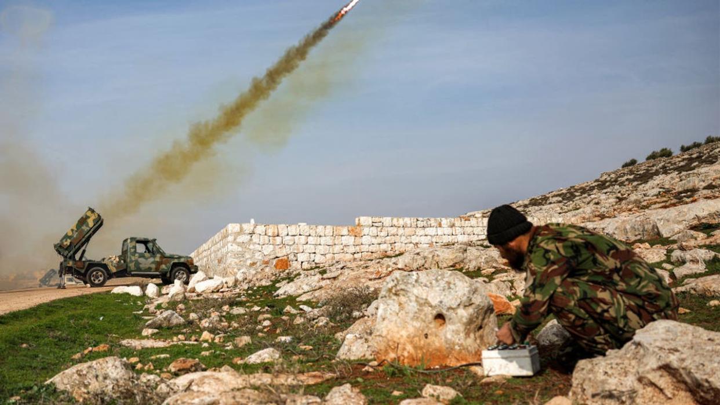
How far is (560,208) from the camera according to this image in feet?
102

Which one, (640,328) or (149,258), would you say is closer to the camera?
(640,328)

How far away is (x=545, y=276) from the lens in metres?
4.64

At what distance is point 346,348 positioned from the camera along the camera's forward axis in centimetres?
674

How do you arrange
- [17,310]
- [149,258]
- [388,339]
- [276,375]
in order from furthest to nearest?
1. [149,258]
2. [17,310]
3. [388,339]
4. [276,375]

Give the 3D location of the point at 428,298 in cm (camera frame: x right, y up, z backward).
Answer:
(71, -100, -618)

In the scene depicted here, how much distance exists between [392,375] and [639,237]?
11400mm

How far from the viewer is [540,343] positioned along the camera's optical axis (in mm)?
6371

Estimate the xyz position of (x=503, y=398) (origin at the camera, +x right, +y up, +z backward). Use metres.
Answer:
(1.15, -1.58, -4.78)

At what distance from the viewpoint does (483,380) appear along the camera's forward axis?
518 cm

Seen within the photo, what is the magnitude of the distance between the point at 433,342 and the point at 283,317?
601 centimetres

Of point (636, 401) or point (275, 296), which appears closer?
point (636, 401)

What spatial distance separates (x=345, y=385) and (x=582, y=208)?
25285mm

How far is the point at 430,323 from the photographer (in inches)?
241

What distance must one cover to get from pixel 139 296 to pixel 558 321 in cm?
1529

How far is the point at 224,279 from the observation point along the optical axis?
61.4 ft

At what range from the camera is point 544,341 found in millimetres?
6348

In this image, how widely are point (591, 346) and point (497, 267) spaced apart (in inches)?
375

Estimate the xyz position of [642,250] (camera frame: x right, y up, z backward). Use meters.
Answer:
(6.03, -1.01, -12.68)

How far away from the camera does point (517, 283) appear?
11.2 meters

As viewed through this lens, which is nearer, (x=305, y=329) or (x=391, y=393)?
(x=391, y=393)

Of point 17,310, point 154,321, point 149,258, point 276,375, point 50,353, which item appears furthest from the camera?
point 149,258

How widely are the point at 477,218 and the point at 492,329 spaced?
19.3 meters
